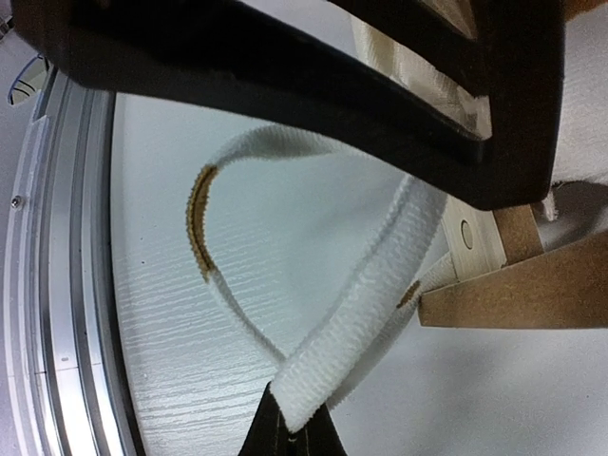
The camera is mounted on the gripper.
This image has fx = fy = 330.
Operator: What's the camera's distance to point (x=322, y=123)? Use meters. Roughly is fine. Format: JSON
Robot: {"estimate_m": 0.04}
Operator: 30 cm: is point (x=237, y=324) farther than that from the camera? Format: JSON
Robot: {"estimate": false}
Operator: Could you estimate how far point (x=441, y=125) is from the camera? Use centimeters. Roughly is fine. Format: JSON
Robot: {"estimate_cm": 4}
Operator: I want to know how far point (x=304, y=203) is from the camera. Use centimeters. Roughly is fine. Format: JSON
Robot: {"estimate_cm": 17}
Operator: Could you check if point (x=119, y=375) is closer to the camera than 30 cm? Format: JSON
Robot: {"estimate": true}
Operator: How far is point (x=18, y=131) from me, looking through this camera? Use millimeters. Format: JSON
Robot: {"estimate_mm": 218}
